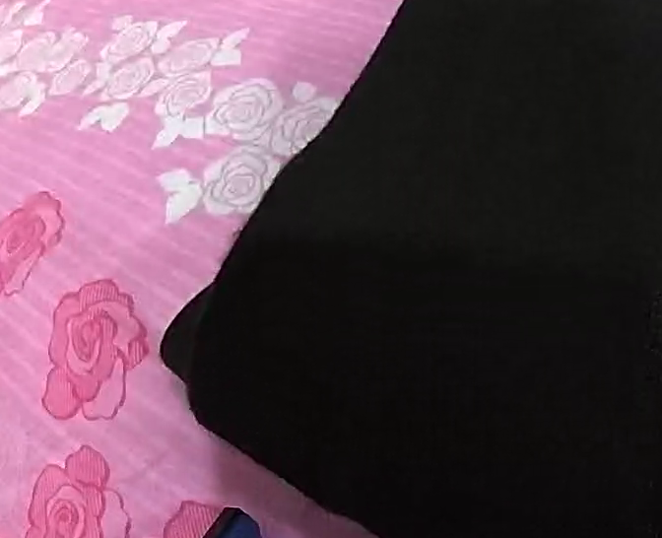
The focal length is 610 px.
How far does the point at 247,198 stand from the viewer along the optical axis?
0.170 meters

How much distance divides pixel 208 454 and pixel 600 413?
3.31 inches

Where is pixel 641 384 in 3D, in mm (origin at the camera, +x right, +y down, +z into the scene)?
(55, 20, 97)

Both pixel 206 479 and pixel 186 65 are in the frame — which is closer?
pixel 206 479

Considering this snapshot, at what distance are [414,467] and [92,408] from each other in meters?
0.085

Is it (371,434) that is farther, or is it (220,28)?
(220,28)

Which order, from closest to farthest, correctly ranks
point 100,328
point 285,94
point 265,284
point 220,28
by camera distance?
point 265,284 < point 100,328 < point 285,94 < point 220,28

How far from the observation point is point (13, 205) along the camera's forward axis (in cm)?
19.4

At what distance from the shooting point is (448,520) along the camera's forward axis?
0.102 metres

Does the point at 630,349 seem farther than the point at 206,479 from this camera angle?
No

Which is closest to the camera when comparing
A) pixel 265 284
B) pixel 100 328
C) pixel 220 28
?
pixel 265 284

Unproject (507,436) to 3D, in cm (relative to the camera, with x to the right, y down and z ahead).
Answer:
(3.0, 2.9, 10.0)

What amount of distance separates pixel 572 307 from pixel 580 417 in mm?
20

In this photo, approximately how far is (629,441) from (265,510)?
75mm

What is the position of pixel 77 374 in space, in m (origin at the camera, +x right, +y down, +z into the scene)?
(-0.068, 0.025, 0.149)

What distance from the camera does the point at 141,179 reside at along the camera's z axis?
7.25 inches

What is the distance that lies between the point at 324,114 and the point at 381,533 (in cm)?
12.4

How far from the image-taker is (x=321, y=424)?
114 millimetres

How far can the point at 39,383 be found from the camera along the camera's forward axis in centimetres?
15.1

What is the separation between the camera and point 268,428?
0.395 ft

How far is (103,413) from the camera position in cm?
14.1

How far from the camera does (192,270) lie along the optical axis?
0.524 ft
